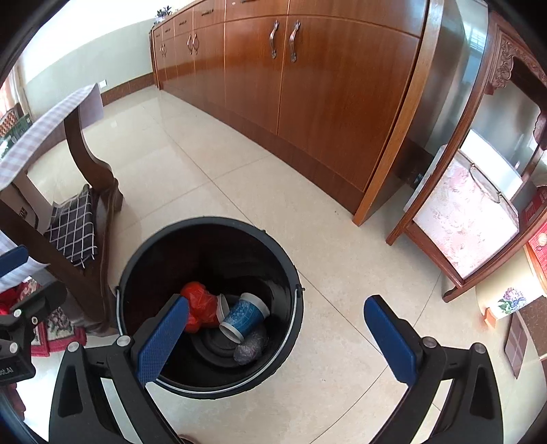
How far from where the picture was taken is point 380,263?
55.3cm

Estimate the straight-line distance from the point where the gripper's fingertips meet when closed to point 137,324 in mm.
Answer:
234

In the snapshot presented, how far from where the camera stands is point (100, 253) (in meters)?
0.40

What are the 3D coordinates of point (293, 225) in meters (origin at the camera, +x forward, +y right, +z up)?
(0.611, 0.052, 0.030)

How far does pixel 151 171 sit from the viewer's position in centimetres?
73.1

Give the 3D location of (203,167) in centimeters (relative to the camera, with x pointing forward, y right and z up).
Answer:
(74.8, -28.0, 26.3)

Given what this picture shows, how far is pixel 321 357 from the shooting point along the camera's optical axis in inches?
15.88

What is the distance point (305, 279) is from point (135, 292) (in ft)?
1.27

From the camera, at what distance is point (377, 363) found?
390 mm

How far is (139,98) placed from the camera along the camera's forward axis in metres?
1.47

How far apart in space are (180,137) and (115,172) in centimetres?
37.1

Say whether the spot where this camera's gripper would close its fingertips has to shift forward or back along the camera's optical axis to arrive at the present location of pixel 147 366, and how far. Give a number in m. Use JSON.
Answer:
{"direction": "back", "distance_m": 0.071}

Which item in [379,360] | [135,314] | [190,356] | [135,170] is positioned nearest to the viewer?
[135,314]

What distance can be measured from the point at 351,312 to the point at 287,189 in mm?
441

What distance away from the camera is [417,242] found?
0.49 metres

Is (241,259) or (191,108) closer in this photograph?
(241,259)

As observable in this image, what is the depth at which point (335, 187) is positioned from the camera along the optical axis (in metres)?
0.64

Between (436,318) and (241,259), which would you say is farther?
(436,318)

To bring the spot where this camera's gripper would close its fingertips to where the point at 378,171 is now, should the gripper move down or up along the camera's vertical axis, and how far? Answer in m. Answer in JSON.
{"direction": "up", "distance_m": 0.200}

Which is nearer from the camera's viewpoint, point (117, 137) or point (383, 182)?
point (383, 182)

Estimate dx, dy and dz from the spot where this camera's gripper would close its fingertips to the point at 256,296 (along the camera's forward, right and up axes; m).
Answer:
(0.267, -0.039, -0.083)

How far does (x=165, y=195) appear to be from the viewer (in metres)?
0.65

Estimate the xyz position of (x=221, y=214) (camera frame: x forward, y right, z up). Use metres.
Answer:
(0.615, -0.164, 0.062)

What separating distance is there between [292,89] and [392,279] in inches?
25.17

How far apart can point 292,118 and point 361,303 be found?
0.59 meters

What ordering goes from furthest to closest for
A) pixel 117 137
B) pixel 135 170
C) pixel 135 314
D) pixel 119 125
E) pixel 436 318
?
1. pixel 119 125
2. pixel 117 137
3. pixel 135 170
4. pixel 436 318
5. pixel 135 314

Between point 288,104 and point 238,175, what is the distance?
1.006ft
